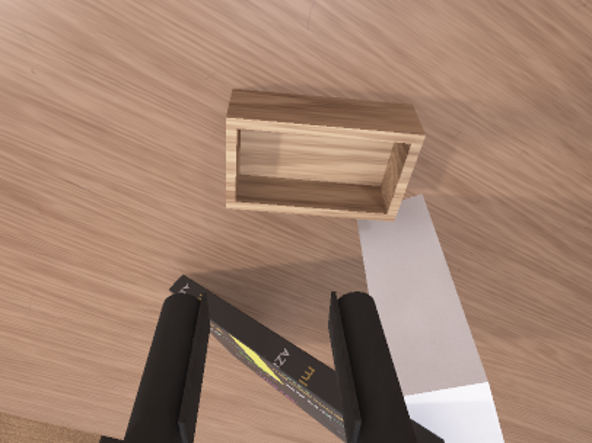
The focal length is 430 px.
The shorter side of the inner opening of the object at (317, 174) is 32 millimeters.
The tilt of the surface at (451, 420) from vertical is 90 deg.
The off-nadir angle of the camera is 42 deg.
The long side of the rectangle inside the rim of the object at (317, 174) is 60 millimeters.
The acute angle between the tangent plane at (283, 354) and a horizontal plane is 90 deg.
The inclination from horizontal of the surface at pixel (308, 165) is 0 deg.
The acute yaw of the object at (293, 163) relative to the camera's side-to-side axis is 7 deg.
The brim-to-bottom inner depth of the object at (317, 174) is 18 millimeters.
